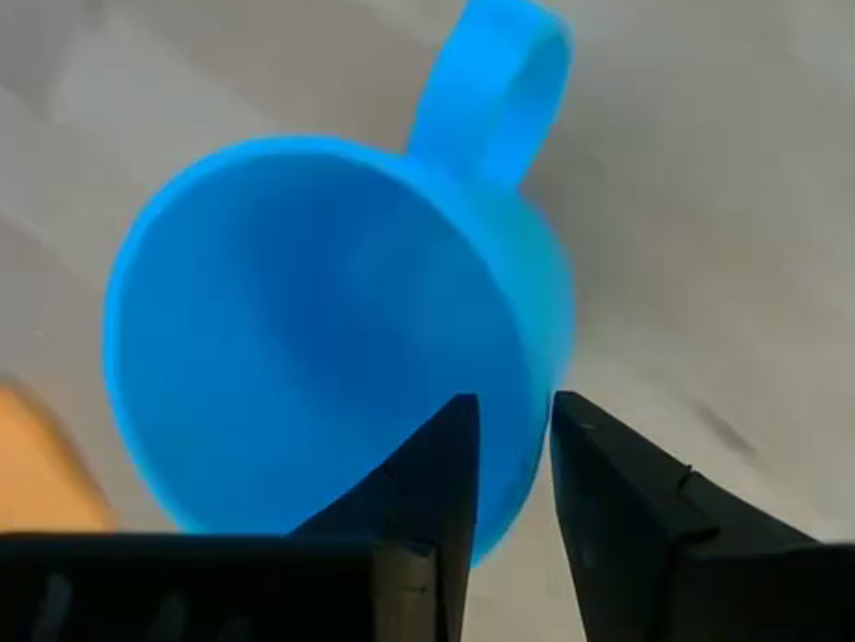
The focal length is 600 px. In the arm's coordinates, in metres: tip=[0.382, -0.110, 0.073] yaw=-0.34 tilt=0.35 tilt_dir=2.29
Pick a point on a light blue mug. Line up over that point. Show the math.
Light blue mug: at (339, 289)
Spot straight below the gripper: (574, 334)
Gap right in the picture ≈ -0.056 m
Gap up in the picture ≈ 0.017 m
Picture right, in the arm's axes = (cos(yaw), sin(yaw)) = (cos(-0.34), sin(-0.34)) = (0.943, -0.333)
Picture up, in the arm's axes = (-sin(yaw), cos(yaw)) = (0.333, 0.943)
Move = gap right * picture right + gap up * picture up = -0.056 * (0.943, -0.333) + 0.017 * (0.333, 0.943) = (-0.047, 0.035) m
Target = tip + move = (0.382, -0.110) + (-0.047, 0.035) = (0.335, -0.075) m
Length of the move = sqrt((-0.047)^2 + 0.035^2) = 0.059 m
Lined up already (within 0.02 m)? 0.059 >= 0.02, so no
